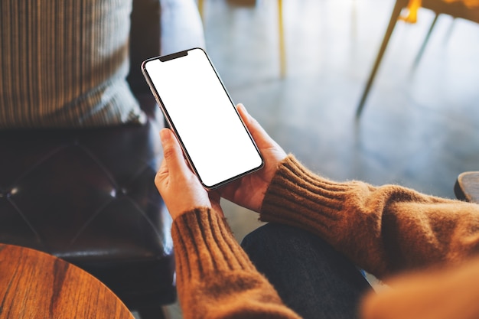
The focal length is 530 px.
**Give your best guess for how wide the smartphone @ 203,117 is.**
approx. 2.7 inches

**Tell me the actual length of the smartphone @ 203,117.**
approx. 5.9 inches

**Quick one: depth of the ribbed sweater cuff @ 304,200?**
approx. 20.1 inches

